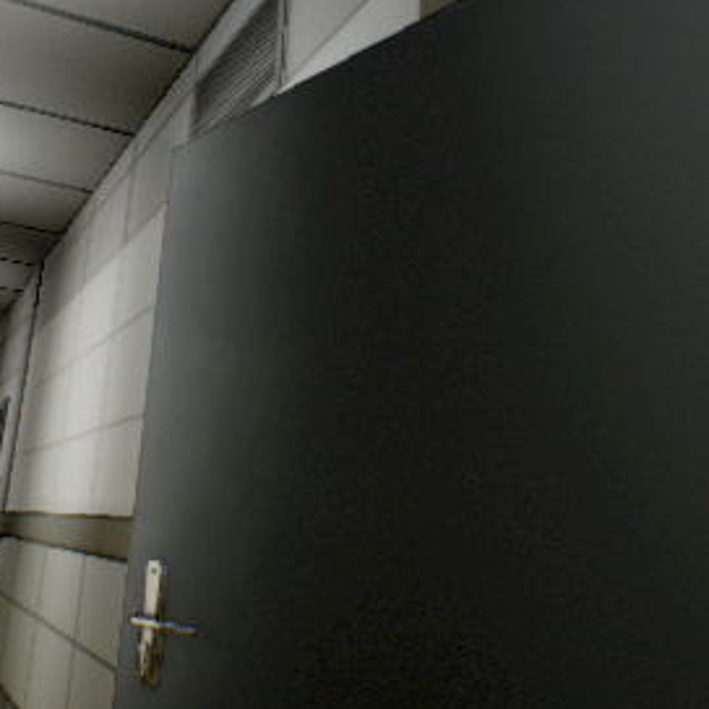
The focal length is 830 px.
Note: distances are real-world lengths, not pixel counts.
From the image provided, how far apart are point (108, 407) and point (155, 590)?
8.58 feet

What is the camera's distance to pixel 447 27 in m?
1.44

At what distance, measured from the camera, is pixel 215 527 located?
1.63 m

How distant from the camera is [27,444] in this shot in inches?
242

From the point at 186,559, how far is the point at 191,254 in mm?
656

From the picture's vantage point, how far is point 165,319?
1.89 m

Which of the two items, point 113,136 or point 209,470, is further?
point 113,136

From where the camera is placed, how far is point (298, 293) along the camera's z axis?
1584 millimetres

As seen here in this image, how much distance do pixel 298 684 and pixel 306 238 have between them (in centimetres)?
76

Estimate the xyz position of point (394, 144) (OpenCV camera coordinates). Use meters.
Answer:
(0.06, -0.38, 1.48)

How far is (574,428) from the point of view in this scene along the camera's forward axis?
3.83 feet

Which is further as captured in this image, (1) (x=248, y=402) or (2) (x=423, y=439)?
(1) (x=248, y=402)

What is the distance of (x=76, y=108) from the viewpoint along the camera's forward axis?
167 inches

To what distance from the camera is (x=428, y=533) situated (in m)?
1.29

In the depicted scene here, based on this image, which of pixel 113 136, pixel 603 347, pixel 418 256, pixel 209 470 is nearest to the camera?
pixel 603 347

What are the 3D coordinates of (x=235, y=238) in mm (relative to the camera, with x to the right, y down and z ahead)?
(-260, -253, 1755)

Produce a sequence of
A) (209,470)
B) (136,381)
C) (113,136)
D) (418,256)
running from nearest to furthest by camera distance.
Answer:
(418,256) < (209,470) < (136,381) < (113,136)

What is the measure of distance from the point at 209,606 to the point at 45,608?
3.55m

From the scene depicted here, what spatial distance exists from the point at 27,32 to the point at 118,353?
1636mm

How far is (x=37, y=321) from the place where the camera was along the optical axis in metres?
6.71

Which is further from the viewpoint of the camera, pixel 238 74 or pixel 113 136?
pixel 113 136

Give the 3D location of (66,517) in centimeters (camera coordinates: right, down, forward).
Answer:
(-155, 85, 438)

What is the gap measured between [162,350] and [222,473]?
372mm
